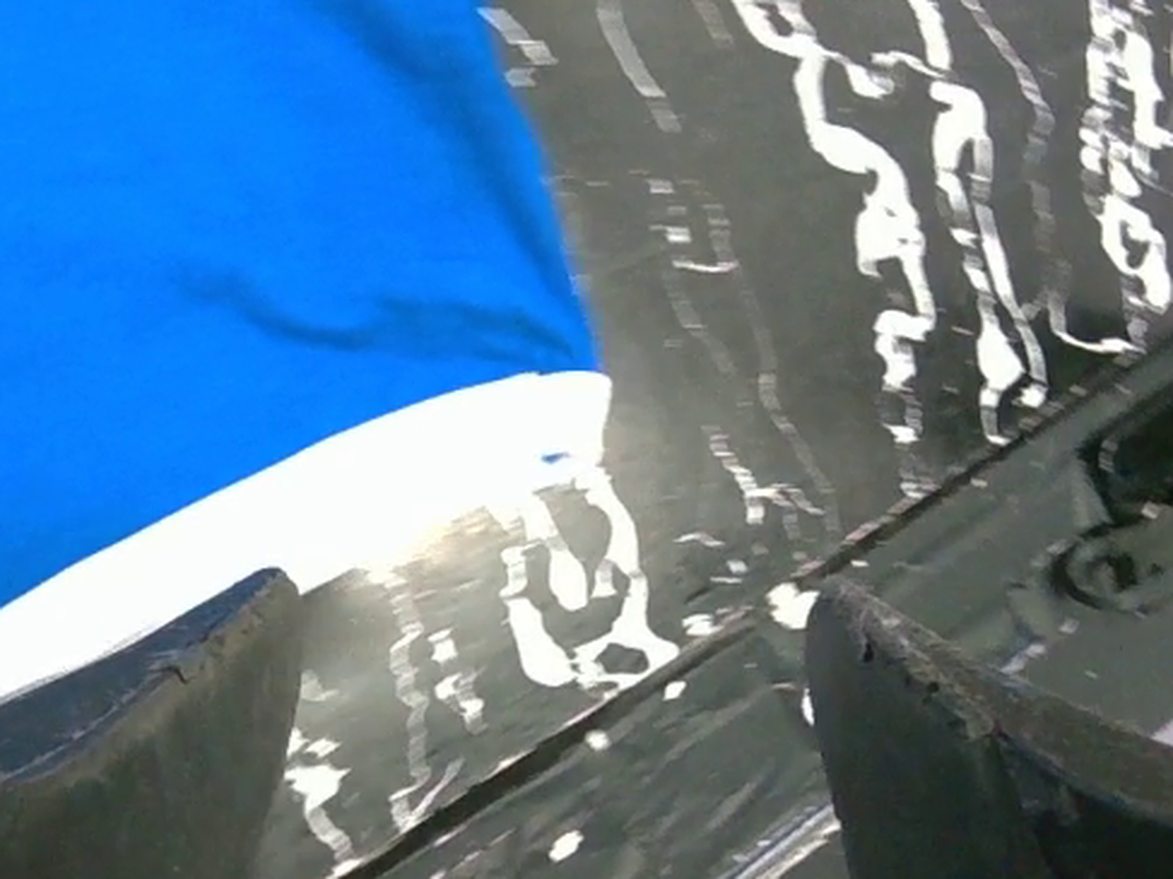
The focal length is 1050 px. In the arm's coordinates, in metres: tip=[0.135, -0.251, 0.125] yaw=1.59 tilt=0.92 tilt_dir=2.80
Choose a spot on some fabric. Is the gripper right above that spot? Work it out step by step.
Fabric: at (71, 215)
Where the gripper would land: (370, 538)
Error right in the picture ≈ -0.062 m
Error up in the picture ≈ 0.069 m
Picture right, in the arm's axes = (cos(yaw), sin(yaw)) = (cos(1.59), sin(1.59)) = (-0.019, 1.000)
Picture up, in the arm's axes = (-sin(yaw), cos(yaw)) = (-1.000, -0.019)
Move = error right × picture right + error up × picture up = -0.062 × (-0.019, 1.000) + 0.069 × (-1.000, -0.019) = (-0.068, -0.063) m
Target = tip + move = (0.135, -0.251) + (-0.068, -0.063) = (0.067, -0.314) m
Distance to move = √((-0.068)² + (-0.063)²) = 0.093 m
Lined up (within 0.02 m)? 0.093 ≥ 0.02, so no
